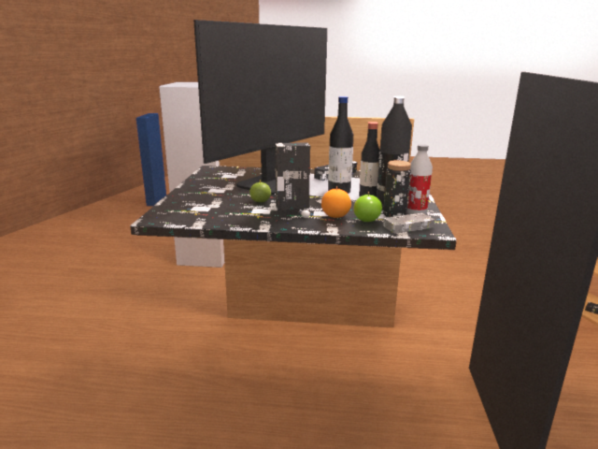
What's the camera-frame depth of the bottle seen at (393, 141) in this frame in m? 1.31
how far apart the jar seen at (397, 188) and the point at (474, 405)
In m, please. 1.11
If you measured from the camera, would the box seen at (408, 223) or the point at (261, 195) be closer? box seen at (408, 223)
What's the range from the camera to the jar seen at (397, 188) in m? 1.23
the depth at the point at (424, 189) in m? 1.28
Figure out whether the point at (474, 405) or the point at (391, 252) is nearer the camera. point at (474, 405)
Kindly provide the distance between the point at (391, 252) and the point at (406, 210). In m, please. 0.94
